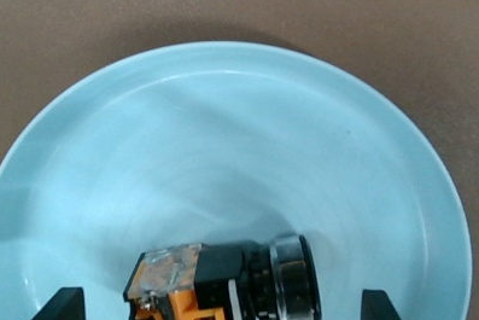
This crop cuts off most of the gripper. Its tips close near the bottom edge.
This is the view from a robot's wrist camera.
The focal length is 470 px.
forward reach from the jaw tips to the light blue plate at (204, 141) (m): 0.020
